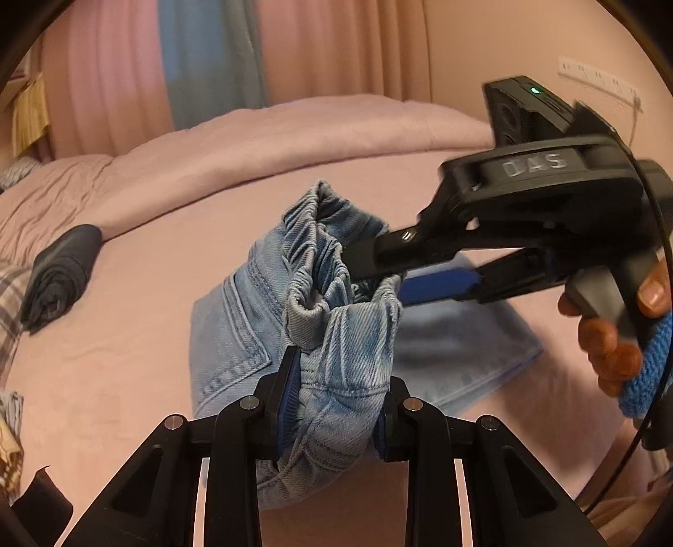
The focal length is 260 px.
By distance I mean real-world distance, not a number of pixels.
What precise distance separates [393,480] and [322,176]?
47.5cm

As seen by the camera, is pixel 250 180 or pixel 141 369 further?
pixel 250 180

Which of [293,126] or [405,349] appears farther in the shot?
[293,126]

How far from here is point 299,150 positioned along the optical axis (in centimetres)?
48.6

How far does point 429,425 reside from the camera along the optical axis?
63mm

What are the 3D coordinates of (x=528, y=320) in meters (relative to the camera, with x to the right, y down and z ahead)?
(0.180, 0.032, 0.190)

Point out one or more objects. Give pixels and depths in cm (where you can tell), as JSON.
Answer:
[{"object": "pink bed", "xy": [126, 295], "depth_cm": 26.9}, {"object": "light denim pants", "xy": [236, 320]}]

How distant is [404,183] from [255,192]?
0.27m

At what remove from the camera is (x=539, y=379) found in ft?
0.48

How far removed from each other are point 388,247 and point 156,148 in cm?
108.3

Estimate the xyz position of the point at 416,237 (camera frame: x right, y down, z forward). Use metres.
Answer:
(0.032, -0.019, 0.096)

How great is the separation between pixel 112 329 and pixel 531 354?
0.43 m

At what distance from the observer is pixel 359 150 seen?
0.52m

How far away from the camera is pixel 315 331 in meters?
0.10

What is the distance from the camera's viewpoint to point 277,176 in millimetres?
491

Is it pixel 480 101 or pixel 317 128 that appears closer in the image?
pixel 317 128

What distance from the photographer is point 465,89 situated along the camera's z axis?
89.8 centimetres

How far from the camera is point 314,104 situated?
86.2cm
